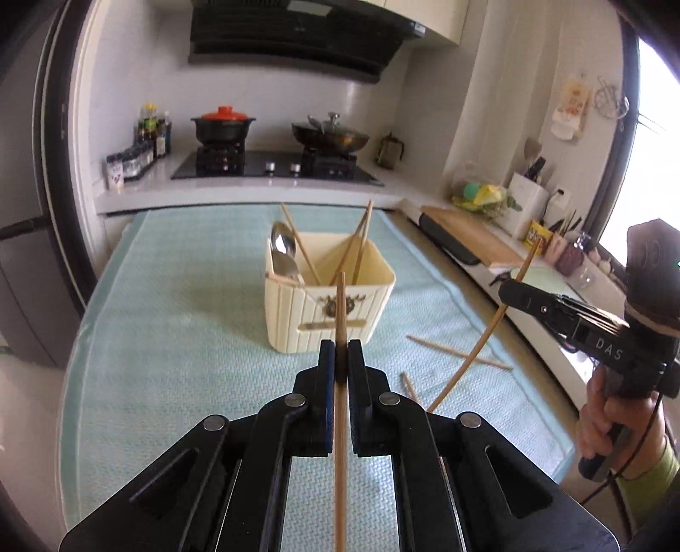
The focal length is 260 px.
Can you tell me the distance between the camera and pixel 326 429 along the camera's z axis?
0.068 metres

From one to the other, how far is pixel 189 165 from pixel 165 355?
2.486ft

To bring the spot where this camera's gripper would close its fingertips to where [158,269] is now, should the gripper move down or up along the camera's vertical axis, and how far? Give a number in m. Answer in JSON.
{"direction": "up", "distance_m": 0.058}

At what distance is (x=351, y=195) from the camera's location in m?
0.818

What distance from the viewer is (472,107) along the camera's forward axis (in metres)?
0.801

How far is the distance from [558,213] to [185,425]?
129.8 centimetres

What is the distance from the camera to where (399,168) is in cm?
123.9

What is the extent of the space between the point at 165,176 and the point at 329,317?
30.26 inches

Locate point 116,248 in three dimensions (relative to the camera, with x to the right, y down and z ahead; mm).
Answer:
(-522, -78, 451)

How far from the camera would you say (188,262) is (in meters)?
0.473

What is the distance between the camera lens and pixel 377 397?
8.2cm

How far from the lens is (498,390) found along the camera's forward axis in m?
0.372

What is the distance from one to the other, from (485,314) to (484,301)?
0.056m

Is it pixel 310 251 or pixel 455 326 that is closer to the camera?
pixel 310 251

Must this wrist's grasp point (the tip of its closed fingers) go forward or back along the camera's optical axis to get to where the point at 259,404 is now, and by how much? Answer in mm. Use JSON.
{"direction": "forward", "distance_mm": 164}

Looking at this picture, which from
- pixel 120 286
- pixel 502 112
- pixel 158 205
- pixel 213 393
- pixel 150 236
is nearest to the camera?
pixel 213 393

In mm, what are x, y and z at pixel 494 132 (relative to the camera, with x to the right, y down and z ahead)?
(679, -648, 858)

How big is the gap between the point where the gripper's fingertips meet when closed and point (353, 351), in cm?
2.1

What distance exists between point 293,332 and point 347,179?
0.728 metres

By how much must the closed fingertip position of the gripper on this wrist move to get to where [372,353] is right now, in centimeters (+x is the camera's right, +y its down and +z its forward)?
(5.4, 7.7, 26.6)

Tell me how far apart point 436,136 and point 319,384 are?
3.928ft

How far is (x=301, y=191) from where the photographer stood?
2.468ft

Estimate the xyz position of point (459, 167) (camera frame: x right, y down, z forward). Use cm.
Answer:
(52.0, -48.8, 96.3)

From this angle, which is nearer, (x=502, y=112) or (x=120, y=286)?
(x=120, y=286)

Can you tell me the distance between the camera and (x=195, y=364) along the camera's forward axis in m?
0.313

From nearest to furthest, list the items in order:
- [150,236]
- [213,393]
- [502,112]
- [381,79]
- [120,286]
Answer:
1. [213,393]
2. [120,286]
3. [150,236]
4. [502,112]
5. [381,79]

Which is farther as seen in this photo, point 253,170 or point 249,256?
point 253,170
